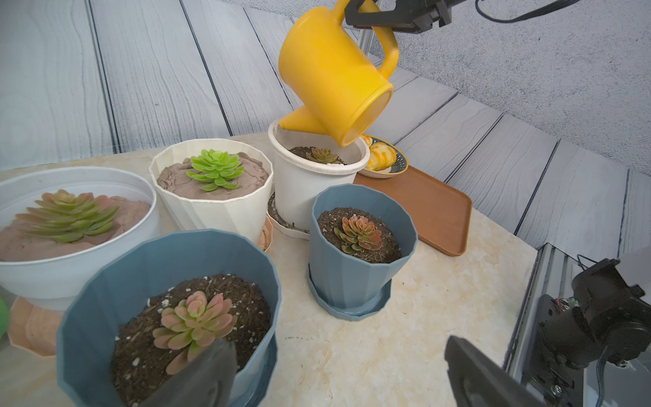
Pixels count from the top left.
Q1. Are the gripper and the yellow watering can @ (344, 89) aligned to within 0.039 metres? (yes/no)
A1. No.

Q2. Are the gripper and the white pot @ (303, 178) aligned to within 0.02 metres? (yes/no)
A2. No.

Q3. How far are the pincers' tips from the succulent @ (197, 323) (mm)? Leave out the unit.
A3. 150

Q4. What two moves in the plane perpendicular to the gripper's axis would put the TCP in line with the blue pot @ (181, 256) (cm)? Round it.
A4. 14 left and 4 down

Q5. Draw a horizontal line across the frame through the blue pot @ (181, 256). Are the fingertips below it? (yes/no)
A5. Yes.

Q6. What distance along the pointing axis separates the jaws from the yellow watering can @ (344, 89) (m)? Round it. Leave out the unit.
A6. 0.22

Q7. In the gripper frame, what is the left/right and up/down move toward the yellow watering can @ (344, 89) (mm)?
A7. 13 right and 91 up

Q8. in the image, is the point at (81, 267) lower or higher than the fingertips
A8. Higher.

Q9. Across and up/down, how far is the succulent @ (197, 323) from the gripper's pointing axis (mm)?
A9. 113 left and 71 down

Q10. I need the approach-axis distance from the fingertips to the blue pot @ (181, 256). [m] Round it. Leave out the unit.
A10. 0.11

